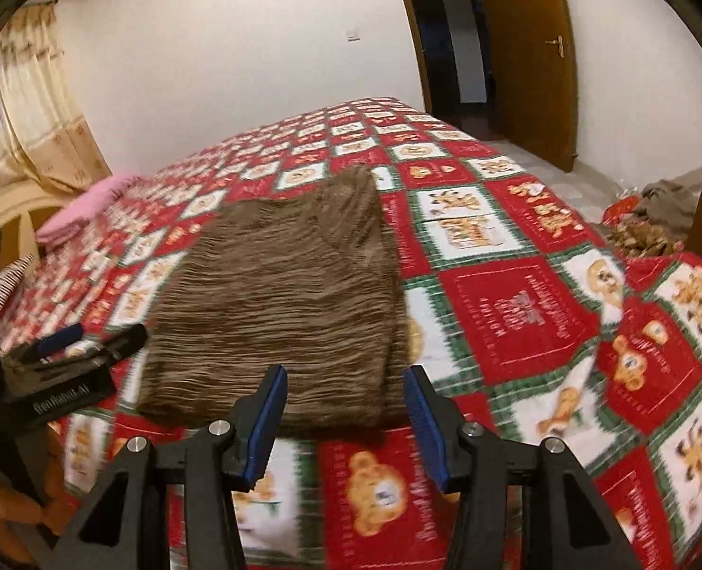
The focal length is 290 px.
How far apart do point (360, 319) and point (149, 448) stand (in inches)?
5.39

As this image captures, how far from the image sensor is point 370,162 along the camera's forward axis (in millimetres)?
422

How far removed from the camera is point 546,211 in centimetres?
24.1

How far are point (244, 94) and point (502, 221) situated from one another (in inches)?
83.84

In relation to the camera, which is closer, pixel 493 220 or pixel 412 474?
pixel 412 474

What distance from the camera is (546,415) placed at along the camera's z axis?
0.116 m

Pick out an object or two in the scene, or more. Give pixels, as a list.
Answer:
- wooden door [530,65]

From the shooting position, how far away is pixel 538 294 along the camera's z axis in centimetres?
17.5

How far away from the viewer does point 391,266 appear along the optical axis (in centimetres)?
20.7

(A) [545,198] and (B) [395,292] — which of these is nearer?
(B) [395,292]

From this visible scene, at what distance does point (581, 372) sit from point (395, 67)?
2.323m

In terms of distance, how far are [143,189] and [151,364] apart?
1.110m

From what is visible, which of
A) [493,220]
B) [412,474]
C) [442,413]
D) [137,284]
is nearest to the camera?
[442,413]

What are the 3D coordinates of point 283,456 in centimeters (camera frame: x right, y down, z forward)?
(-3.6, 9.3, 13.6)

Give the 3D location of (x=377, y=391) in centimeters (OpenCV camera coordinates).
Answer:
(1.4, 5.6, 14.5)

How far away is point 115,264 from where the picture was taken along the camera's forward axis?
40.7 centimetres

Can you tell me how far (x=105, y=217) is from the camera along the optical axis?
832 mm

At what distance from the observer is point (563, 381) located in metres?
0.126
